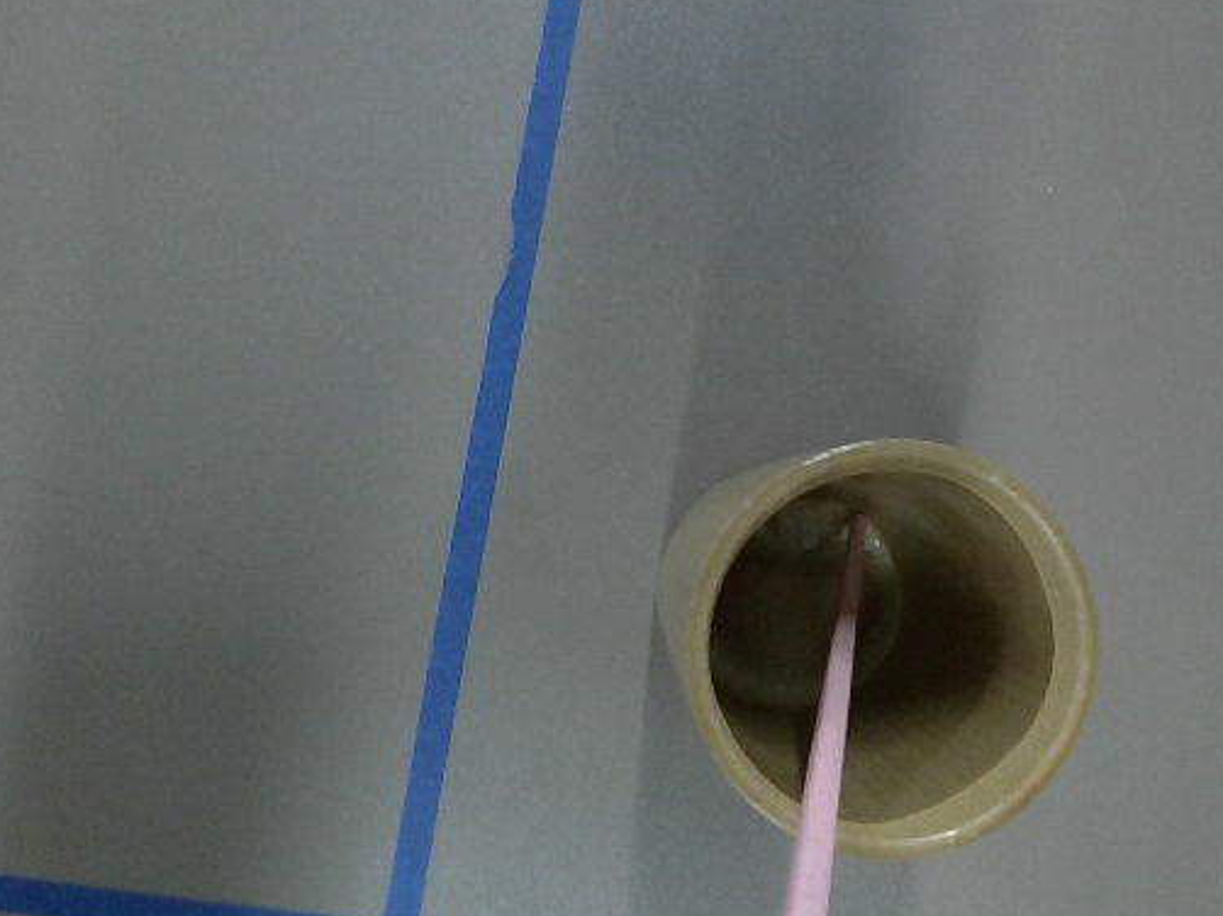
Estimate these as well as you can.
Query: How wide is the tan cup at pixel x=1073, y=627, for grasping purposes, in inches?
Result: Roughly 3.2 in
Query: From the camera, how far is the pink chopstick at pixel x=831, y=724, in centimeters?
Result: Roughly 23.4 cm
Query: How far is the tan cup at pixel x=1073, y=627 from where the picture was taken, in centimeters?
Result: Roughly 22.5 cm
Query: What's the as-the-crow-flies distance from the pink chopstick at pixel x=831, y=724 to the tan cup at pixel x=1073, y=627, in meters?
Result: Roughly 0.053 m
